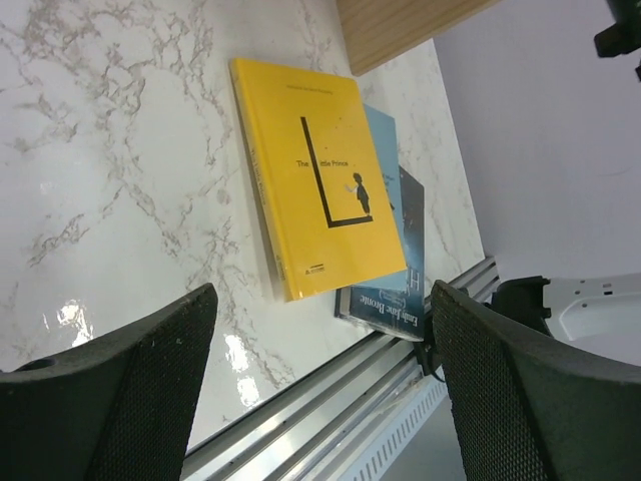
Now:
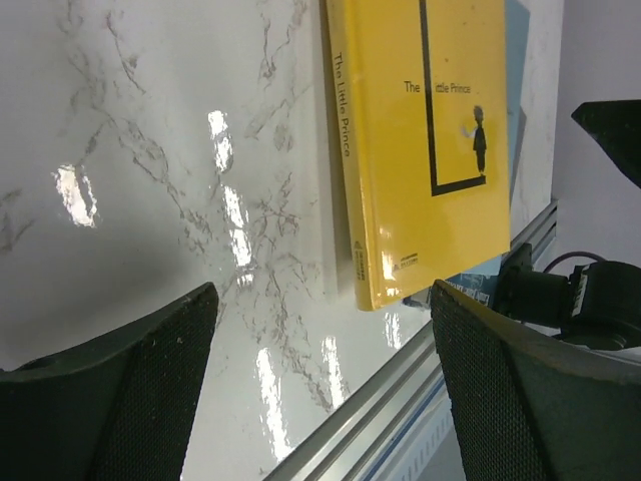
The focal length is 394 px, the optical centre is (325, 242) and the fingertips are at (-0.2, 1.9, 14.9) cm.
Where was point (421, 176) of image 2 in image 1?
[318, 215]
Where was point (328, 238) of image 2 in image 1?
[261, 259]
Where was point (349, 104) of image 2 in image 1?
[261, 175]
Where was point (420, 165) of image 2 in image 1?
[316, 209]
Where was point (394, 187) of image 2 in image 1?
[298, 221]
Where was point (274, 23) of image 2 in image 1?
[213, 137]
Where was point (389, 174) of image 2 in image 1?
[293, 213]
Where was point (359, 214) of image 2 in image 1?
[276, 237]
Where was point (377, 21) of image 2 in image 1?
[273, 130]
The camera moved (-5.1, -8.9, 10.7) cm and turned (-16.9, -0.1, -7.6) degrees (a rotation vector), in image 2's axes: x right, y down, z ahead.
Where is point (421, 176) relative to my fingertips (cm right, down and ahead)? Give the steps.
In image 1: (318, 215)
Lens distortion: small
Corrected for the turn = (318, 215) rotated by (16.9, 0.1, 7.6) degrees = (330, 92)
Shift in x = 330 - 421 = -91 px
Pixels from centre = 330 - 325 = 5 px
Depth = (focal length * move right - pixels from centre * move ahead) / shift = (394 * (-5.1) - 5 * 10.7) / (-91) = (-2009.4 - 53.5) / (-91) = -2062.9 / (-91) = 22.7 cm
Right of the camera = (x - centre x) * depth / focal length = (421 - 325) * 22.7 / 394 = 5.5 cm
Down from the camera = (y - centre y) * depth / focal length = (176 - 242) * 22.7 / 394 = -3.8 cm
From the fingertips = (right, down, depth) - fingertips = (5.5, -3.8, 22.7) - (-0.2, 1.9, 14.9) = (5.7, -5.7, 7.8) cm
Is that point where the fingertips would close? no
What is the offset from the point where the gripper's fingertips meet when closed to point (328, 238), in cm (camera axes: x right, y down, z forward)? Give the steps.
In image 1: (261, 259)
Lens distortion: small
Corrected for the turn = (261, 259) rotated by (16.9, 0.1, 7.6) degrees = (266, 132)
Shift in y = 132 - 238 = -106 px
Pixels from centre = 132 - 242 = -110 px
Depth = (focal length * move down - pixels from centre * move ahead) / shift = (394 * (-8.9) - (-110) * 10.7) / (-106) = (-3506.6 - (-1177)) / (-106) = -2329.6 / (-106) = 22.0 cm
Right of the camera = (x - centre x) * depth / focal length = (328 - 325) * 22.0 / 394 = 0.2 cm
Down from the camera = (y - centre y) * depth / focal length = (238 - 242) * 22.0 / 394 = -0.2 cm
From the fingertips = (right, down, depth) - fingertips = (0.2, -0.2, 22.0) - (-0.2, 1.9, 14.9) = (0.4, -2.1, 7.1) cm
Is that point where the fingertips would close? no
